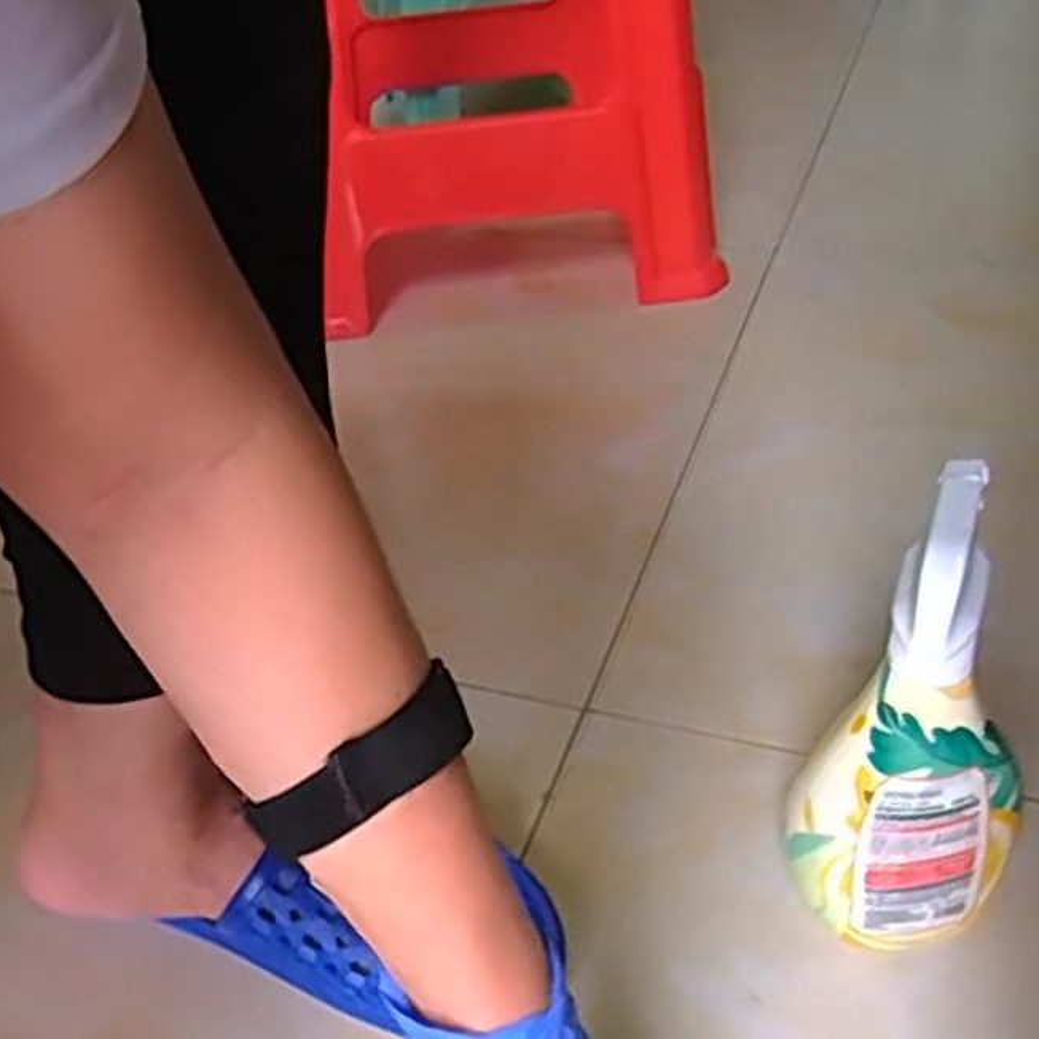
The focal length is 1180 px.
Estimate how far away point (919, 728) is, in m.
0.432
